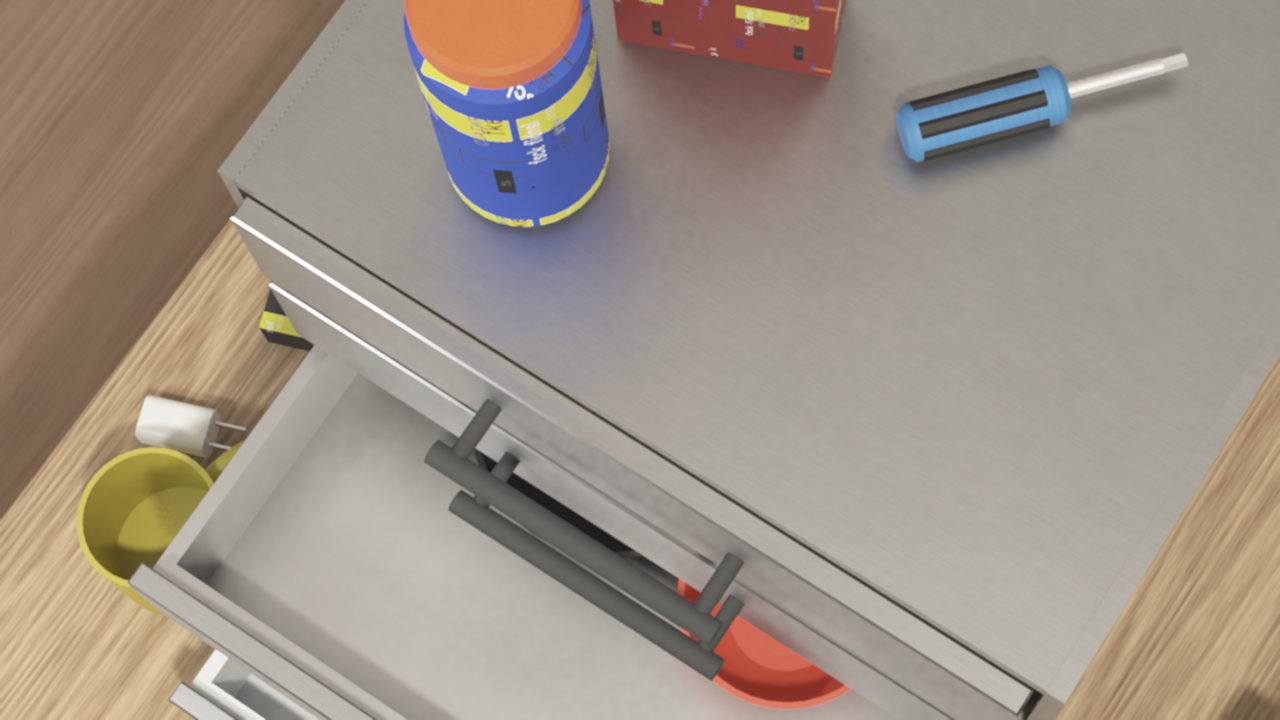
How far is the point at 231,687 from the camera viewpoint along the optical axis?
1319mm

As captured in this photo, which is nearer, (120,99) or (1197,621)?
(1197,621)

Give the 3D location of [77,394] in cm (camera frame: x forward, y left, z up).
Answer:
(221.5, 50.9, -3.1)

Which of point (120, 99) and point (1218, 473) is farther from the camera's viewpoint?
point (120, 99)

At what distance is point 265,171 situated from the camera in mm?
980

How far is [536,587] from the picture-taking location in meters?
1.176

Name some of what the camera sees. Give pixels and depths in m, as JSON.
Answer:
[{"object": "charger", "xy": [181, 426], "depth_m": 1.370}]

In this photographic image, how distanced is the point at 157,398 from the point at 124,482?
0.204 ft

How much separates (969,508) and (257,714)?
491mm

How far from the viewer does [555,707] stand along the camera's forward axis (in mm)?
1159

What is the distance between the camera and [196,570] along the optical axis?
115.9 centimetres

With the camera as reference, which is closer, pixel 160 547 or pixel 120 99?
pixel 160 547

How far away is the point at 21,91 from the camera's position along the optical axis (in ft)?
7.564

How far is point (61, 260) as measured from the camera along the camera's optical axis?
2.254m

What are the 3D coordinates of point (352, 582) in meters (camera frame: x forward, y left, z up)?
(1.181, 0.139, -0.107)

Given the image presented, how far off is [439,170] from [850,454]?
20.0cm

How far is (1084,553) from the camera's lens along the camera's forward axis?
0.921 meters

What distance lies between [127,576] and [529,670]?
308 millimetres
